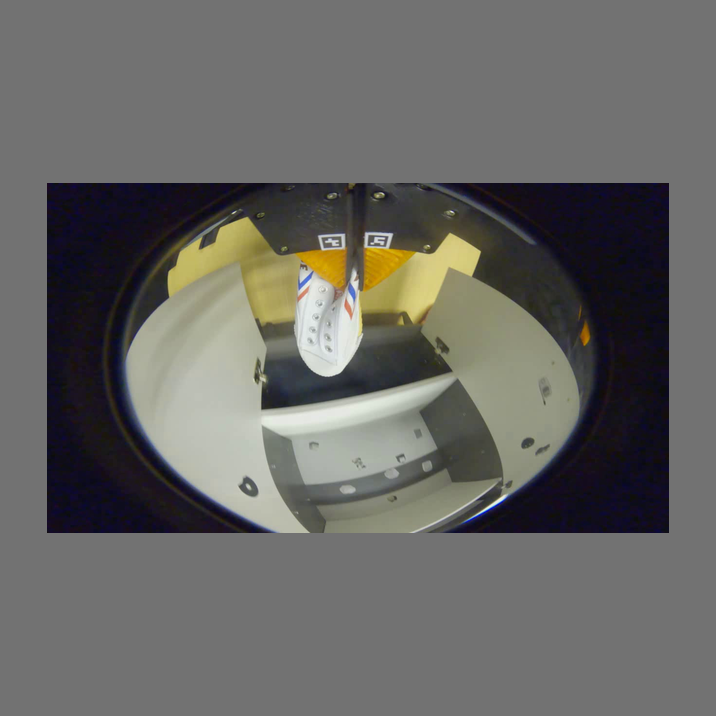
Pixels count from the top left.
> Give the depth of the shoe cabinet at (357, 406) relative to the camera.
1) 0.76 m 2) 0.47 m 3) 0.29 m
3) 0.29 m
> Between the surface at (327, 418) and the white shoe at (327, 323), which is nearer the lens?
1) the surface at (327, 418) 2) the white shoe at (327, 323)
2) the white shoe at (327, 323)
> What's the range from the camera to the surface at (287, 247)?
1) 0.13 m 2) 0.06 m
2) 0.06 m
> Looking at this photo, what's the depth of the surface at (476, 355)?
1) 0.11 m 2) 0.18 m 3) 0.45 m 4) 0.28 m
4) 0.28 m
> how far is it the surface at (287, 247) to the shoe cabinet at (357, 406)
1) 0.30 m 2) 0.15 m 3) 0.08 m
1) 0.30 m
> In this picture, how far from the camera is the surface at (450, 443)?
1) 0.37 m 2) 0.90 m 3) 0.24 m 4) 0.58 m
1) 0.37 m
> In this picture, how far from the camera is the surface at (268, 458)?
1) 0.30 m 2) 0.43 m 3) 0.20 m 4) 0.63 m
3) 0.20 m
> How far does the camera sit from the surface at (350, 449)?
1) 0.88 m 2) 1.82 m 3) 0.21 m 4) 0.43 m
4) 0.43 m
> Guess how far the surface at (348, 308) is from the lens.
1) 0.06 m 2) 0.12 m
2) 0.12 m
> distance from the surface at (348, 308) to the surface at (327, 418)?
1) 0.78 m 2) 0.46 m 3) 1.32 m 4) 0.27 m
4) 0.27 m
